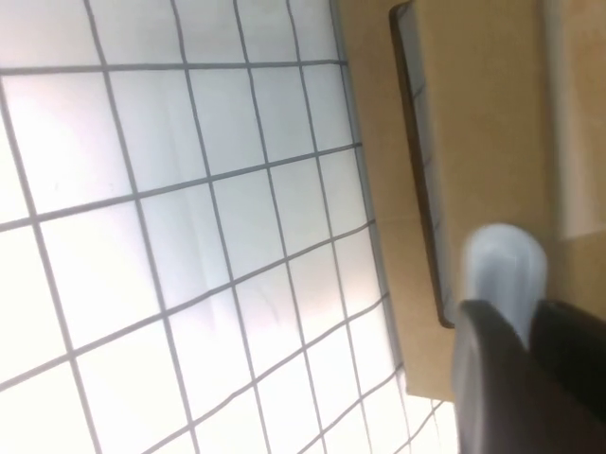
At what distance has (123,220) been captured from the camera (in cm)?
22.2

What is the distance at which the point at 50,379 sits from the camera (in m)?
0.20

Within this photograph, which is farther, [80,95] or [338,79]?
[338,79]

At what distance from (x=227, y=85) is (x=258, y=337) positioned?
0.394 feet

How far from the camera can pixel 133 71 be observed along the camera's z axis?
23.0cm

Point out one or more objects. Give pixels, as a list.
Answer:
- box (473, 113)

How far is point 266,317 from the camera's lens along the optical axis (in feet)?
0.91

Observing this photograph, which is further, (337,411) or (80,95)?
(337,411)

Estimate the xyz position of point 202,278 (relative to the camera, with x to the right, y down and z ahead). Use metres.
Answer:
(-0.041, 0.020, 0.249)

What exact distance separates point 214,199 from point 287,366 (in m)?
0.09

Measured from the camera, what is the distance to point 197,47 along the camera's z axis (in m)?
0.26

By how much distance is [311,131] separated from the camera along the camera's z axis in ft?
1.03

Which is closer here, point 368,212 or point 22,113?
point 22,113

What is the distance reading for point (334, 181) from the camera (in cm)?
32.8

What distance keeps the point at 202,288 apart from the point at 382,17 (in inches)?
6.89

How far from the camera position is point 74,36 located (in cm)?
21.2

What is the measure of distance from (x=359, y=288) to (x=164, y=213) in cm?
14.4

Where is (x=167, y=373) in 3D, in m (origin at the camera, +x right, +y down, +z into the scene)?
(-0.052, 0.056, 0.232)
